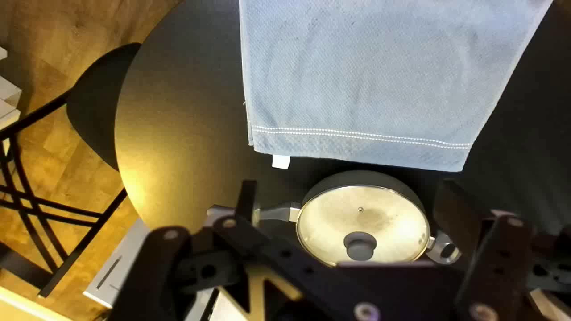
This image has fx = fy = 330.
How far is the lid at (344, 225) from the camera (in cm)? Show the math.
True span ~ 25.7 cm
Edges: (296, 227), (426, 222)
Span in pixels = sqrt((426 - 296)**2 + (227 - 222)**2) = 130 px
Distance from the camera = focal length * true span / span in pixels = 330 * 25.7 / 130 = 65.2 cm
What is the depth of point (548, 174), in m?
0.601
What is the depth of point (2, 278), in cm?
307.3
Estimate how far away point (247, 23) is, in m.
0.523
